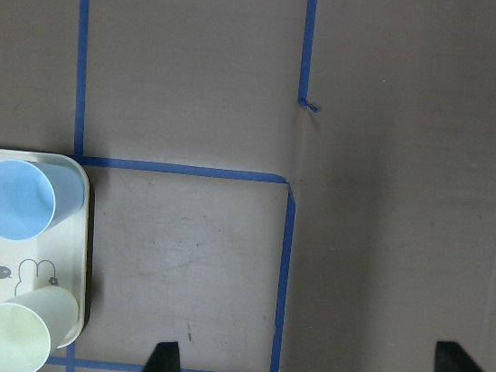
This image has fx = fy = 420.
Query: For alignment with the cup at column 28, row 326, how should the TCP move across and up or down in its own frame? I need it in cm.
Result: Move the gripper 30.0 centimeters to the left and 12.2 centimeters down.
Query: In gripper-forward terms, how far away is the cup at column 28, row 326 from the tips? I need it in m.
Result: 0.301 meters more.
